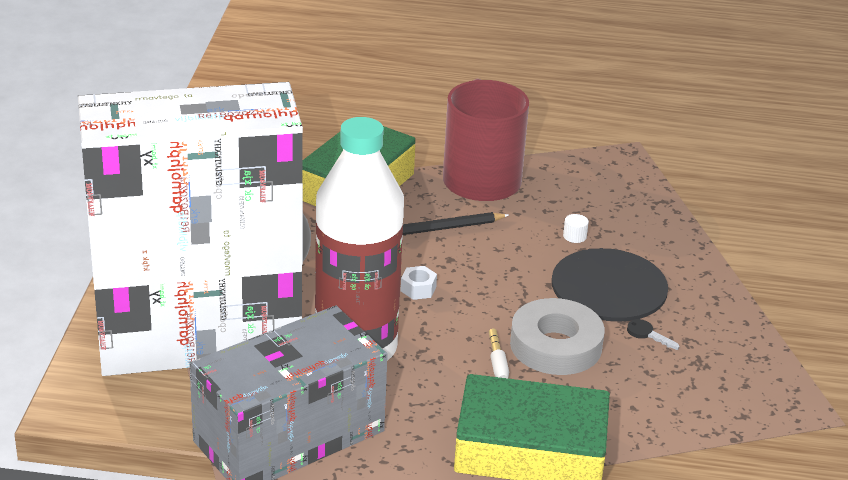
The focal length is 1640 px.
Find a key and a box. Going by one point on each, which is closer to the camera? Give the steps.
Key: at (647, 331), depth ≈ 128.4 cm
Box: at (288, 396), depth ≈ 109.9 cm
Comparison: 109.9 < 128.4
Answer: box
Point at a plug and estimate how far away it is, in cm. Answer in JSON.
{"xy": [498, 356], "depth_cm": 123.8}
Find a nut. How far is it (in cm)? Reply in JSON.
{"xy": [418, 282], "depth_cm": 130.7}
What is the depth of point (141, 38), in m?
3.278
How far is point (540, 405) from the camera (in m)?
1.154
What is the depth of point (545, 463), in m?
1.130
